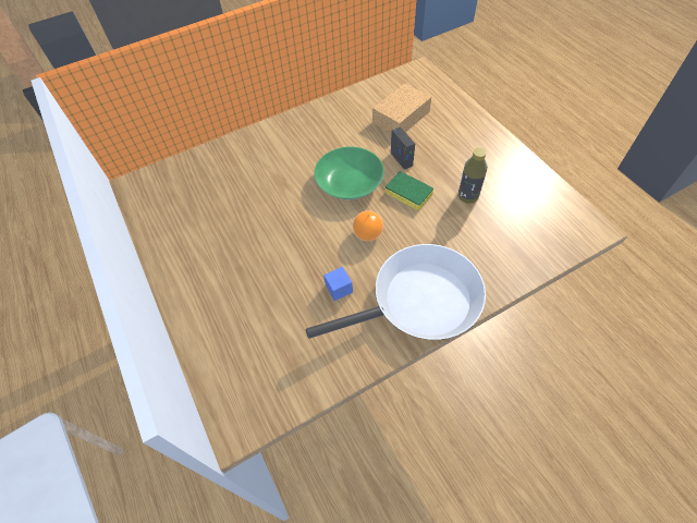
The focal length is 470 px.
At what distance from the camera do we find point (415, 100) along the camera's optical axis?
136.4 cm

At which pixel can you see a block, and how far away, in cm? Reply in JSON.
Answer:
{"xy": [338, 283], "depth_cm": 105.1}

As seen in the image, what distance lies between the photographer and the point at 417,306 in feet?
3.48

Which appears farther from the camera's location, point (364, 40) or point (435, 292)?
point (364, 40)

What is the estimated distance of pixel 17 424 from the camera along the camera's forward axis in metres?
1.84

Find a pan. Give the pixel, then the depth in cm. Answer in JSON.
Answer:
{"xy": [423, 294], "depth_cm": 107.8}

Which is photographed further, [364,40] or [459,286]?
[364,40]

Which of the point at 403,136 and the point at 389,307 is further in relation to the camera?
the point at 403,136

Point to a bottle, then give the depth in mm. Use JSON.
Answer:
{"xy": [473, 177], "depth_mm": 1142}

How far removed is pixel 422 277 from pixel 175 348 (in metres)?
0.57

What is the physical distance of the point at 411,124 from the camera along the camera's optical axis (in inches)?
54.06

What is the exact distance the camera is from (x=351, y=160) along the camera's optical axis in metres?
1.30

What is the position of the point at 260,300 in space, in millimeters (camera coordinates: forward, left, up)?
(1090, 202, -89)

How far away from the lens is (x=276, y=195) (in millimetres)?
1262

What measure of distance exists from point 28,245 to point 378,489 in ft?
6.53

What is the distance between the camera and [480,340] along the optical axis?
6.412ft

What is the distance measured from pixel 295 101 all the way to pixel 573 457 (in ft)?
5.17

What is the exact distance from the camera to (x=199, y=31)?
1.23 meters

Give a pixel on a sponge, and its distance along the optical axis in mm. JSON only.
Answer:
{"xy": [408, 191], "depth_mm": 1217}

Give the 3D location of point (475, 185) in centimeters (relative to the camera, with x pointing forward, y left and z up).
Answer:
(116.6, -31.2, 18.6)

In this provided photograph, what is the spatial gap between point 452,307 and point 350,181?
44.8 centimetres
